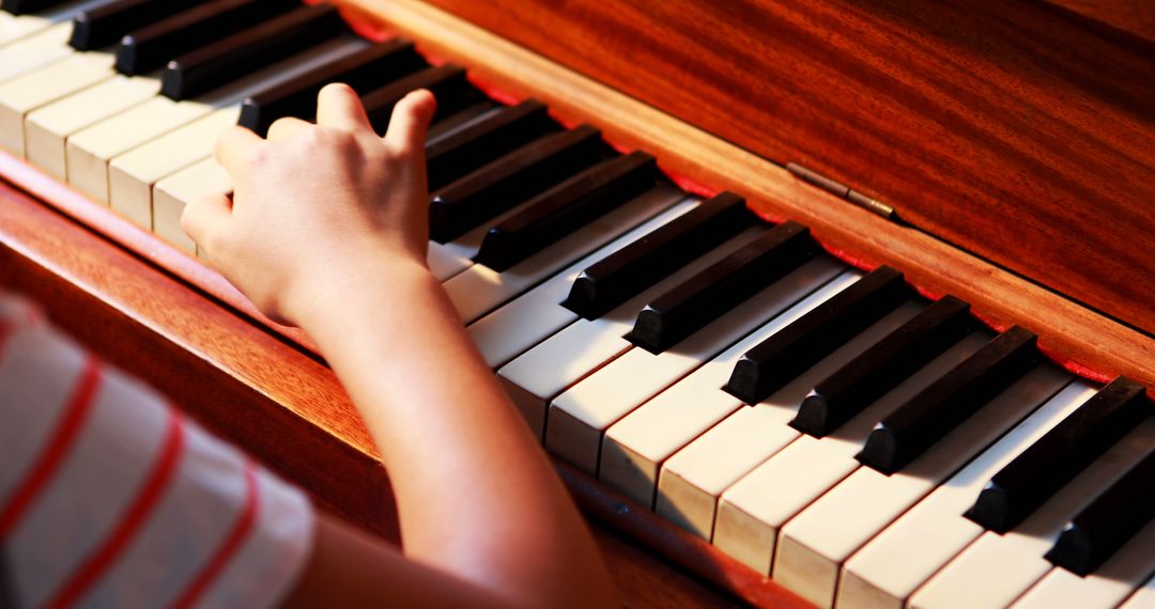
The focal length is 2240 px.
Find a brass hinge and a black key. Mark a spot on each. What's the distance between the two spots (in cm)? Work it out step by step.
Brass hinge: at (843, 191), depth ≈ 86.3 cm
Black key: at (656, 255), depth ≈ 84.0 cm
Difference across the image ≈ 7.7 cm
Depth difference = 86.3 − 84.0 = 2.3 cm
Distance = √(difference across the image² + depth difference²) = √(7.7² + 2.3²) = 8.0 cm
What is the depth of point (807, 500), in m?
0.738
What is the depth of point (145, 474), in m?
0.551
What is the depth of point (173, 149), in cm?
89.1
